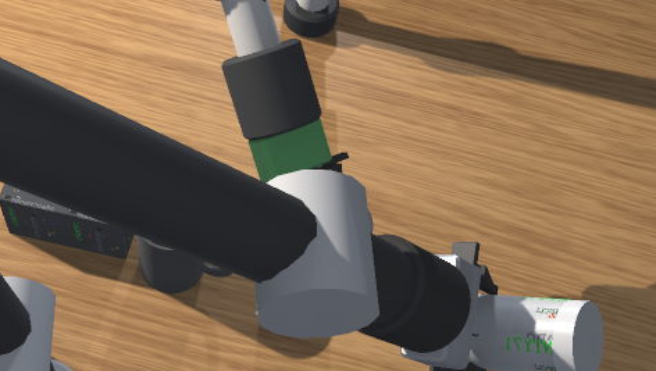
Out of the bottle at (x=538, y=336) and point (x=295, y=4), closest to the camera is the bottle at (x=538, y=336).
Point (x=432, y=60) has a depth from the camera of one hundred thirteen centimetres.
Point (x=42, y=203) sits eighty-six centimetres from the camera.
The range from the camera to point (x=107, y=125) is forty-three centimetres.
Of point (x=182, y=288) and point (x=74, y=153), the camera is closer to point (x=74, y=153).
